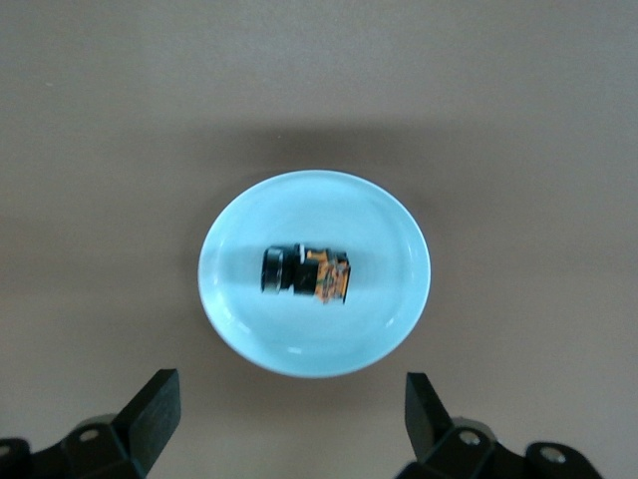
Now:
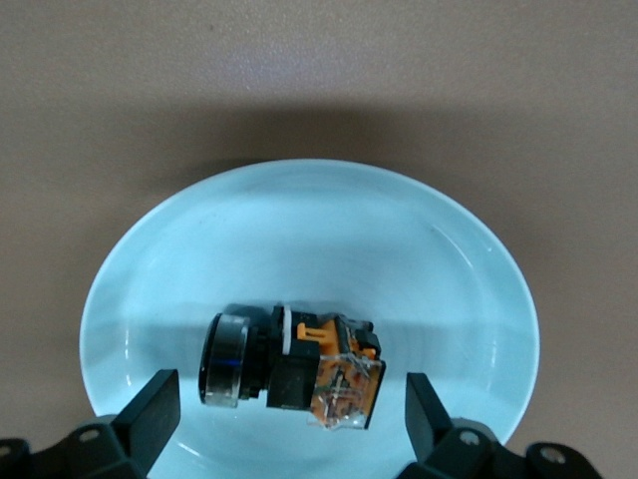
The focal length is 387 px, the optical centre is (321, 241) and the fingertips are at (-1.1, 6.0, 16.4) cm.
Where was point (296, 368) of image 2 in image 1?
[307, 270]
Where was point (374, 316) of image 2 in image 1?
[347, 249]
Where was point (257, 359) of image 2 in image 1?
[288, 267]
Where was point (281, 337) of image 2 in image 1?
[299, 256]
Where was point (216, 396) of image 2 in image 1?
[269, 286]
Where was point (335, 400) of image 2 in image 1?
[327, 287]
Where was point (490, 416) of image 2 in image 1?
[412, 301]
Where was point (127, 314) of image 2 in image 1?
[219, 252]
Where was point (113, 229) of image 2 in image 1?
[211, 209]
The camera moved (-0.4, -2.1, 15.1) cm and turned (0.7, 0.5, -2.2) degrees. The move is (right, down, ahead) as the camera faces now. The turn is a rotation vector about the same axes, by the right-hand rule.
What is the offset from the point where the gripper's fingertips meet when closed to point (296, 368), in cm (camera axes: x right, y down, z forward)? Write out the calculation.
In image 1: (307, 270)
Lens distortion: small
With the camera's turn undone = (307, 270) rotated by (-0.7, -0.5, 2.2) degrees = (302, 274)
Parallax in y = 274 - 368 = -94 px
Pixels from centre = 274 - 241 = 33 px
Depth = (focal length * move down - pixels from centre * move ahead) / parallax = (387 * (-2.1) - 33 * 15.1) / (-94) = (-812.7 - 498.3) / (-94) = -1311 / (-94) = 13.9 cm
Right of the camera = (x - centre x) * depth / focal length = (296 - 321) * 13.9 / 387 = -0.9 cm
Down from the camera = (y - centre y) * depth / focal length = (368 - 241) * 13.9 / 387 = 4.6 cm
From the fingertips = (right, down, depth) - fingertips = (-0.9, 4.6, 13.9) - (-1.1, 6.0, 16.4) = (0.2, -1.4, -2.5) cm
Between the fingers? maybe
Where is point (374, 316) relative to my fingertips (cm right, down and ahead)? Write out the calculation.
In image 1: (347, 249)
Lens distortion: small
With the camera's turn undone = (347, 249) rotated by (-0.7, -0.5, 2.2) degrees = (343, 255)
Parallax in y = 255 - 316 = -61 px
Pixels from centre = 255 - 241 = 14 px
Depth = (focal length * move down - pixels from centre * move ahead) / parallax = (387 * (-2.1) - 14 * 15.1) / (-61) = (-812.7 - 211.4) / (-61) = -1024.1 / (-61) = 16.8 cm
Right of the camera = (x - centre x) * depth / focal length = (374 - 321) * 16.8 / 387 = 2.3 cm
Down from the camera = (y - centre y) * depth / focal length = (316 - 241) * 16.8 / 387 = 3.3 cm
From the fingertips = (right, down, depth) - fingertips = (2.3, 3.3, 16.8) - (-1.1, 6.0, 16.4) = (3.4, -2.7, 0.4) cm
Between the fingers? no
